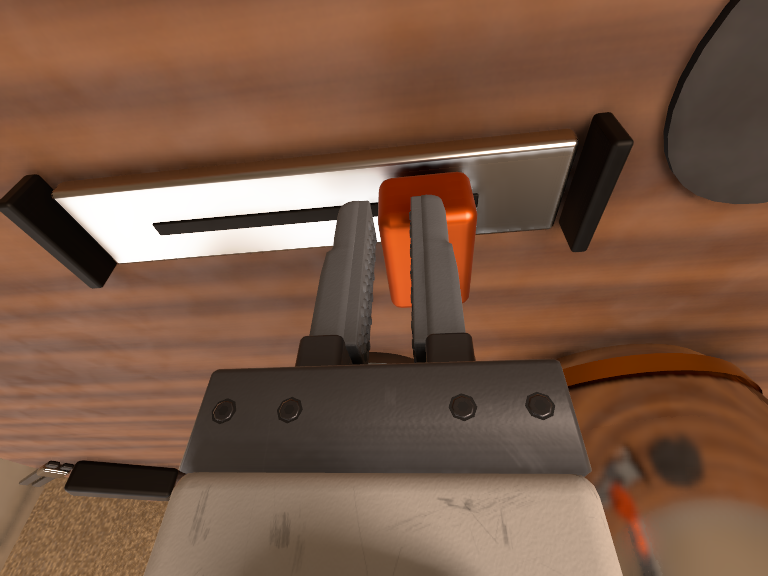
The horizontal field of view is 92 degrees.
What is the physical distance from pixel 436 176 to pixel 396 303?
0.190 ft

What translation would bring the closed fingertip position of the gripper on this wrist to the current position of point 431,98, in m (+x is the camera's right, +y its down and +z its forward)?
(0.016, -0.052, 0.021)

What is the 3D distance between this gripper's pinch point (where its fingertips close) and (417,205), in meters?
0.01

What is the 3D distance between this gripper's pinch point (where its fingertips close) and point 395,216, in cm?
0.3

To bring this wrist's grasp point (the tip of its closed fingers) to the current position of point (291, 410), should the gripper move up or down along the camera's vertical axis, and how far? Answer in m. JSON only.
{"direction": "down", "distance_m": 0.047}

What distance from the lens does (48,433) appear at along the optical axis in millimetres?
485

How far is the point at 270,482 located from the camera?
0.06 m

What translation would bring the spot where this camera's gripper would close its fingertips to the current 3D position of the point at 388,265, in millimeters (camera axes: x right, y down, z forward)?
(-1, 16, 21)

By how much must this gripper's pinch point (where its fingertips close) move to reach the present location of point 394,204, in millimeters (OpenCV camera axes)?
(1, -6, 6)

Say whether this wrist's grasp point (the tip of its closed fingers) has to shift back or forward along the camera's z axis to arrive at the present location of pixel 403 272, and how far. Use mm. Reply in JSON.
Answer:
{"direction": "forward", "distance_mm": 22}

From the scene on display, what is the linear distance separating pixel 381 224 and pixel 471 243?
0.114ft

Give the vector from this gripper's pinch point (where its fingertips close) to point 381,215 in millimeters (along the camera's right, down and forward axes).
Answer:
(-4, -1, 5)

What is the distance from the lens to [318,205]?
17.6 centimetres

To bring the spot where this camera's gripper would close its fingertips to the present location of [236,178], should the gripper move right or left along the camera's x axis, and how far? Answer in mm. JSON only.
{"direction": "left", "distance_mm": 69}

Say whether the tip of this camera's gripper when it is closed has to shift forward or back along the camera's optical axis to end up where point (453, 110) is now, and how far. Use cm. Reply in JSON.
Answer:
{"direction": "forward", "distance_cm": 2.5}

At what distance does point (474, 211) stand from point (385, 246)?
0.04 meters

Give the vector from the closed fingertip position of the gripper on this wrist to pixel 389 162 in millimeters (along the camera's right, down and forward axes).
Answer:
(-1, -29, 31)

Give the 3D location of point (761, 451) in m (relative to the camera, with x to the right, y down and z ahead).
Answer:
(0.223, 0.097, 0.219)

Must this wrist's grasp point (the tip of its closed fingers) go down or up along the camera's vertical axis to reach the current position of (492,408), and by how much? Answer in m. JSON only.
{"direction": "down", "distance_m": 0.045}

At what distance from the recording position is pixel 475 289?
24.5 cm
